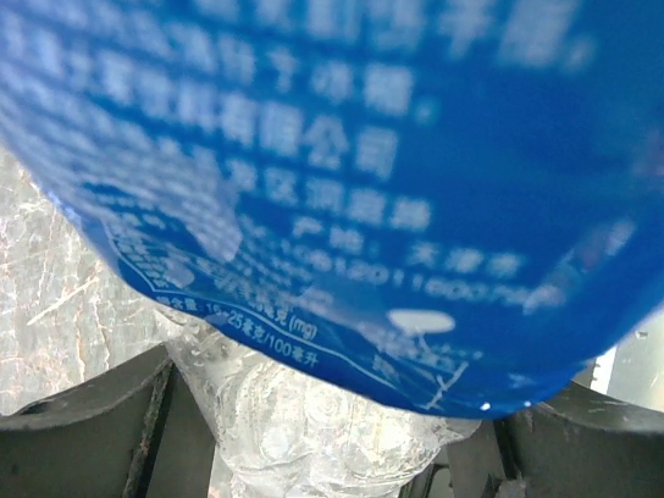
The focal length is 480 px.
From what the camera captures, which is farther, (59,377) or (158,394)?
(59,377)

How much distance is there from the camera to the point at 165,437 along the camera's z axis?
0.296ft

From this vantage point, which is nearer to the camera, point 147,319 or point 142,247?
point 142,247

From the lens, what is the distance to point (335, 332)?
67mm

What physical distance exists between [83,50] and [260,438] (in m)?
0.088

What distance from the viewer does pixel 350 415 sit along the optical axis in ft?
0.336

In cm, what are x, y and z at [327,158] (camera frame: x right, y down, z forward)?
(0.0, -0.9, 4.7)

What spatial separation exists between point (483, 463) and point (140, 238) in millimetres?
74

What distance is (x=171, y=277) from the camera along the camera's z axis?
71mm

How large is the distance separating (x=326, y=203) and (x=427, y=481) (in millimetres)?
378

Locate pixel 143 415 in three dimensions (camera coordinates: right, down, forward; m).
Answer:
(-0.033, 0.029, 0.084)

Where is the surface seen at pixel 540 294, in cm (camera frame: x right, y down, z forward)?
(2.4, 0.5, 5.4)

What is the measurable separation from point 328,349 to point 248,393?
3.9 centimetres

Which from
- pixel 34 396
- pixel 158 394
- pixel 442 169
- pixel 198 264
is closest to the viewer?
pixel 442 169

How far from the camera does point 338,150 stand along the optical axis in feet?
0.151

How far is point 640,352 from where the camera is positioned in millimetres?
379

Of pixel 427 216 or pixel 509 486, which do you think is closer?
pixel 427 216

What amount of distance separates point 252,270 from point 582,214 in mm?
39

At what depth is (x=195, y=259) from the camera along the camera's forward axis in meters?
0.066

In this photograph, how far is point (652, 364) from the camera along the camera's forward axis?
37.8 centimetres

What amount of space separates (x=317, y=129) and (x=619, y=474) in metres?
0.050

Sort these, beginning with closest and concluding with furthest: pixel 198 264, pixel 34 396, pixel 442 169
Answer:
pixel 442 169
pixel 198 264
pixel 34 396

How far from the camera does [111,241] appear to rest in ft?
0.220
